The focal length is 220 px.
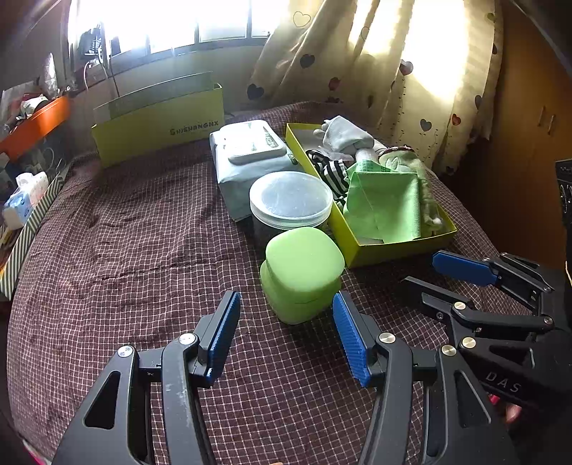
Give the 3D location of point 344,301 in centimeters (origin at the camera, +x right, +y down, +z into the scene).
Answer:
(2.9, 3.0, 10.1)

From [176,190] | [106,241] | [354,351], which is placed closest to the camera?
[354,351]

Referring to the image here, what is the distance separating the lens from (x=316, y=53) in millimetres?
410

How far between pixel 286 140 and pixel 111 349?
0.377 meters

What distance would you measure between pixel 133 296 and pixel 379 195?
272mm

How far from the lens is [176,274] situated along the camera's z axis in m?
0.188

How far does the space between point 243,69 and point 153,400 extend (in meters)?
0.682

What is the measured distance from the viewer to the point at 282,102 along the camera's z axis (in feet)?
1.752

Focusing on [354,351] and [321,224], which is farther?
[321,224]

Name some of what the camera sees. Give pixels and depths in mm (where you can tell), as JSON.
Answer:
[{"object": "clear round tub", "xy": [291, 200]}, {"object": "open green box", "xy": [157, 125], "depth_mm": 318}, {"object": "green lidded jar", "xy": [302, 275], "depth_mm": 131}, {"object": "light green cloth", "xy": [386, 204], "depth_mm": 218}, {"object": "shallow yellow-green box", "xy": [361, 250], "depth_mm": 180}]

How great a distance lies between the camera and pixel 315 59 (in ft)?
1.406

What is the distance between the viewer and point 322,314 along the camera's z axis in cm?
17.6

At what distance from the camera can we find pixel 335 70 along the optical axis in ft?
1.535

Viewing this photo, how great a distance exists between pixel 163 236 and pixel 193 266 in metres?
0.060

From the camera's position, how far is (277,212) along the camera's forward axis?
0.166 metres

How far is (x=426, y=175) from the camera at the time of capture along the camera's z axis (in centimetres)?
21.4

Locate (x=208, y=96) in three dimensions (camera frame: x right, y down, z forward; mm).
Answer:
(-136, -259, 317)

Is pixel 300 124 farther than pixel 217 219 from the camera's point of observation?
Yes
